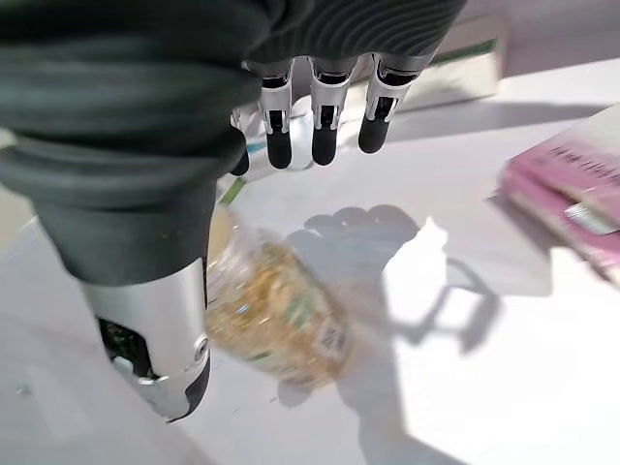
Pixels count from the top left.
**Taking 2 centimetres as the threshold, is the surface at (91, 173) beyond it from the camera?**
yep

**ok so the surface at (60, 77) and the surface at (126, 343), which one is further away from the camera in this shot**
the surface at (126, 343)

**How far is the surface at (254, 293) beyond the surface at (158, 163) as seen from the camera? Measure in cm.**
approx. 6.8 centimetres

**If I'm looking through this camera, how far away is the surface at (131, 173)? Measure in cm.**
approx. 4.6 centimetres

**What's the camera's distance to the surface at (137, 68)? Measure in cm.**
approx. 4.0 centimetres

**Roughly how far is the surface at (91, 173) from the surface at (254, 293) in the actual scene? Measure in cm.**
approx. 7.8 centimetres

